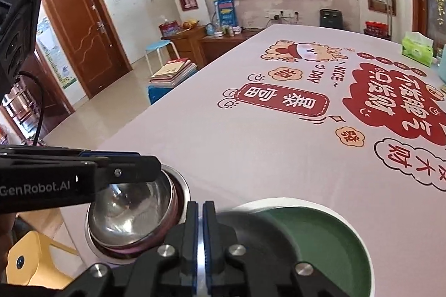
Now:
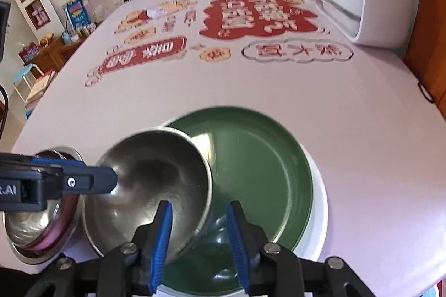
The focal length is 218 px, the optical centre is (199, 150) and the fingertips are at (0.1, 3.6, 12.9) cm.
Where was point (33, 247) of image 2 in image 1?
[113, 249]
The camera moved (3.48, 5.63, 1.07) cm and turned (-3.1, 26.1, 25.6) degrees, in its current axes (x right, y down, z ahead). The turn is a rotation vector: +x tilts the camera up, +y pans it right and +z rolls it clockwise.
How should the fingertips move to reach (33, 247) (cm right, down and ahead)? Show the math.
Match in image 1: (113, 249)
Lens distortion: too large to triangulate
Depth by eye ≈ 14.6 cm
Right of the camera ≈ -15.7 cm
Down from the camera ≈ 9.2 cm
From the fingertips = (right, down, depth) − fingertips = (-15.7, 9.2, 14.6) − (0.1, 3.6, 12.9) = (-15.8, 5.6, 1.7) cm
Between the fingers? no
